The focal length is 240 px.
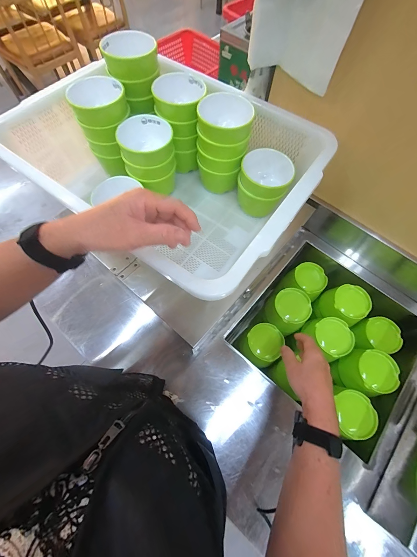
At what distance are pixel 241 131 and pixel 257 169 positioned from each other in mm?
94

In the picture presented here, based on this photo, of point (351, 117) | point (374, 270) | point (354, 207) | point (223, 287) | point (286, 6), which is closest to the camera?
point (223, 287)

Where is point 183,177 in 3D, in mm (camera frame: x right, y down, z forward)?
(-62, -254, 603)

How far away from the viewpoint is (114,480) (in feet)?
0.559

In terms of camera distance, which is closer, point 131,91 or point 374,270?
point 131,91

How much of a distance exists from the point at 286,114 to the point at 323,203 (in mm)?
232

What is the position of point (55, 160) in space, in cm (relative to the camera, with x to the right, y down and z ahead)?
(-34.5, -26.5, 54.1)

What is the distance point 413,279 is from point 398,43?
545 millimetres

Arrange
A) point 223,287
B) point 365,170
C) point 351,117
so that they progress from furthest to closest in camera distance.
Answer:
point 365,170 > point 351,117 > point 223,287

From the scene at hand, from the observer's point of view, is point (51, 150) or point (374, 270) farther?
point (374, 270)

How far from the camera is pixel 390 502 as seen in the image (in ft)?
1.341

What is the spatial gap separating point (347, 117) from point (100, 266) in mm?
626

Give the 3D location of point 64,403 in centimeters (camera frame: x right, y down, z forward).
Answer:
(-12.3, 10.6, 20.5)

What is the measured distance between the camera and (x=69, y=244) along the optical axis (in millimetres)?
256

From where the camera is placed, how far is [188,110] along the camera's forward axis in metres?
0.473

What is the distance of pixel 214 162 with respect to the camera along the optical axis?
518 millimetres

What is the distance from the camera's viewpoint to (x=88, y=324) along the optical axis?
0.551 m

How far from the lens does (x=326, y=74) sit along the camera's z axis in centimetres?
39.3

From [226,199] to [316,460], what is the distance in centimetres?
51.2

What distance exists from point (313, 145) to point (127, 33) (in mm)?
437

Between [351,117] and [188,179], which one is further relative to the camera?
[188,179]

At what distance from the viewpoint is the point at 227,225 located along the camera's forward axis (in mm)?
553

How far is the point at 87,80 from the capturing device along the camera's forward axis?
475 millimetres
